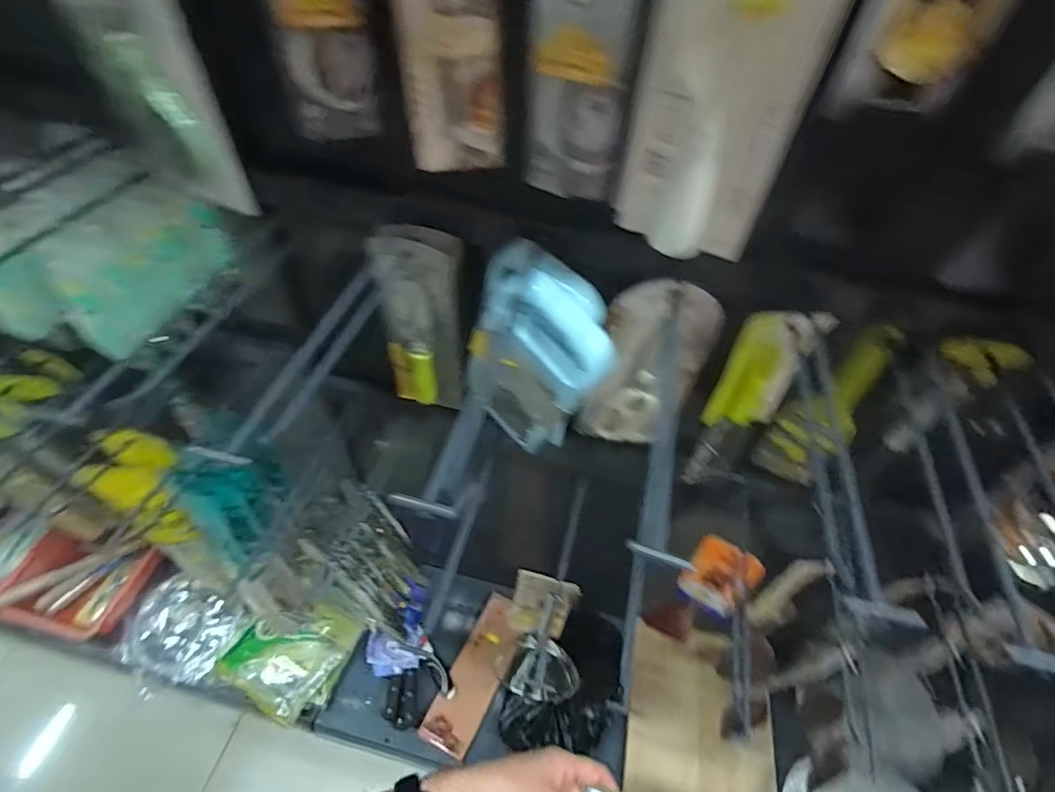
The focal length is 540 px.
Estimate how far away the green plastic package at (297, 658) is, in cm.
119.0
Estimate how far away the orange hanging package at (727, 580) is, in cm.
77.0
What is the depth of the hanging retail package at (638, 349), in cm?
62.9
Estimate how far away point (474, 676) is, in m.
1.194
